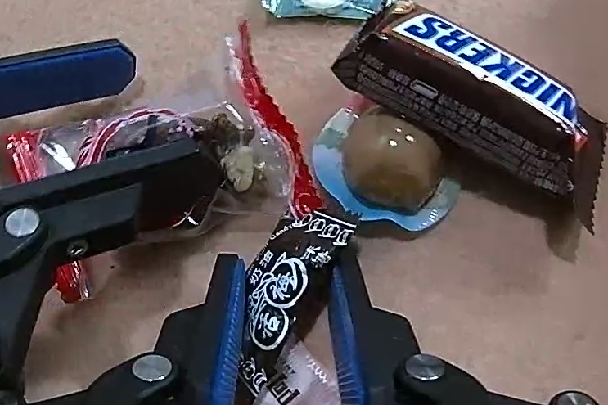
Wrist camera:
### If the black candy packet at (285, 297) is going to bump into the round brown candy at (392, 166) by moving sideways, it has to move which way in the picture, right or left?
Right

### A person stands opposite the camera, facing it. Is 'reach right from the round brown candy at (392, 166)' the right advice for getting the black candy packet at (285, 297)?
Yes

